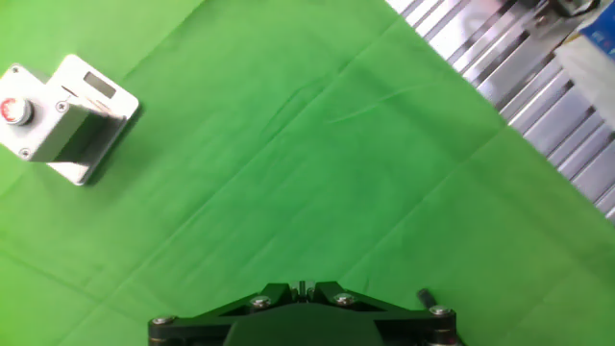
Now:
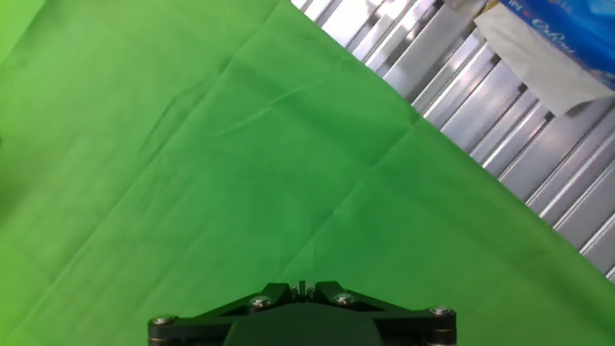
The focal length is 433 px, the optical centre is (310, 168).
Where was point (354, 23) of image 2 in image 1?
[454, 42]
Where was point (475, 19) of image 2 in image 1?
[554, 50]
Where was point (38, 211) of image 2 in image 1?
[167, 173]
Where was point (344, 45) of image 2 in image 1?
[445, 59]
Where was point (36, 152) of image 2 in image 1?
[174, 122]
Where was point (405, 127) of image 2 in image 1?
[494, 130]
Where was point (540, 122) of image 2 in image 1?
[606, 139]
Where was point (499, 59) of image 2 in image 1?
[572, 84]
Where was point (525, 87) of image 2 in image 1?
[593, 110]
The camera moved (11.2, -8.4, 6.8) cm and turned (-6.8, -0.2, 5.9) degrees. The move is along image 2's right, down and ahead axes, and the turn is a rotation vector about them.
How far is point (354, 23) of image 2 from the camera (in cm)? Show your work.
Same point in image 1: (454, 42)
Lens distortion: small
Without the rotation = (454, 42) rotated by (6.8, 0.2, -5.9) degrees = (445, -31)
Shift in x = 445 − 354 = 91 px
Pixels from centre = 445 − 310 = 135 px
Depth = (focal length × move right − pixels from centre × move ahead) / shift = (433 × 11.2 − 135 × 6.8) / 91 = (4849.6 − 918) / 91 = 3931.6 / 91 = 43.2 cm
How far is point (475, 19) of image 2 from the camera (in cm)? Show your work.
Same point in image 1: (554, 50)
Lens distortion: small
Without the rotation = (554, 50) rotated by (6.8, 0.2, -5.9) degrees = (550, -34)
Shift in x = 550 − 475 = 75 px
Pixels from centre = 550 − 310 = 240 px
Depth = (focal length × move right − pixels from centre × move ahead) / shift = (433 × 11.2 − 240 × 6.8) / 75 = (4849.6 − 1632) / 75 = 3217.6 / 75 = 42.9 cm
